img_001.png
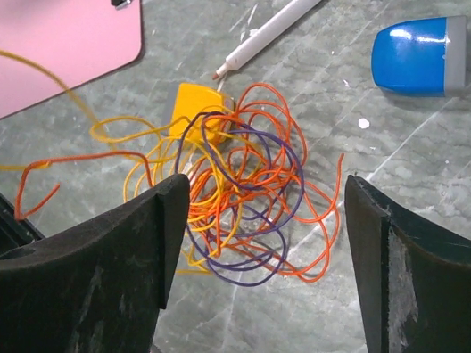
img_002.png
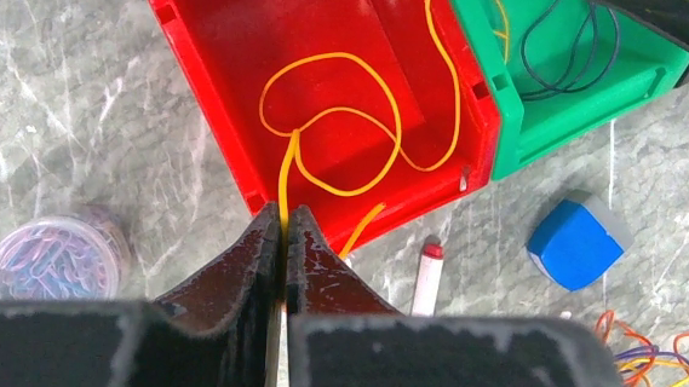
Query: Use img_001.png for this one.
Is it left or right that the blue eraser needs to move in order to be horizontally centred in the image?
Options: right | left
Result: left
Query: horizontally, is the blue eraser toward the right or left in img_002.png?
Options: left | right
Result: right
